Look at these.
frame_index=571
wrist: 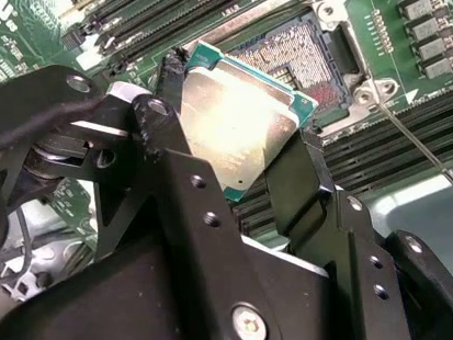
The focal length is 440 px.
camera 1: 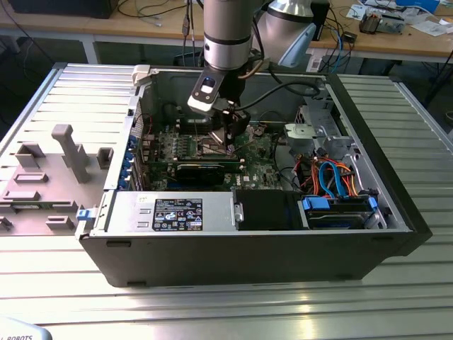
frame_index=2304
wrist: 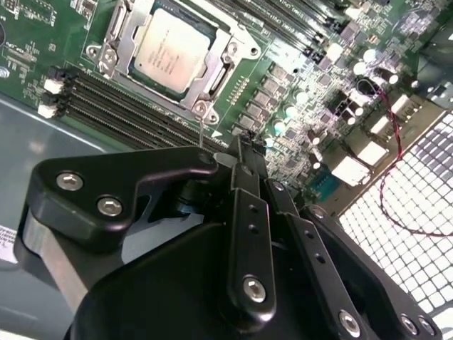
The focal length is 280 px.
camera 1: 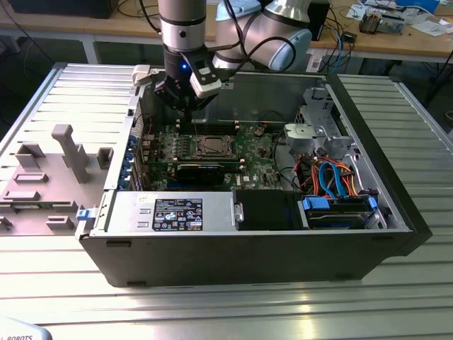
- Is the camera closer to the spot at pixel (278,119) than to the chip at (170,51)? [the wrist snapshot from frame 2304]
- nope
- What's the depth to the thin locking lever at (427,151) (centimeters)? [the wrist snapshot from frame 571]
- Close to 22.1 cm.
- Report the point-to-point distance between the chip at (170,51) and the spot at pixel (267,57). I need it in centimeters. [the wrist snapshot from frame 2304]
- roughly 6.5 cm
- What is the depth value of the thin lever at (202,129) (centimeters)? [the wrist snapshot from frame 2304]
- 21.8 cm.
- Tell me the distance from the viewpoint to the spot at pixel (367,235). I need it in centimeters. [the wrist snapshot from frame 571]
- Depth: 11.1 cm.
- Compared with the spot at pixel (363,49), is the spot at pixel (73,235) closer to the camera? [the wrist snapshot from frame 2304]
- yep
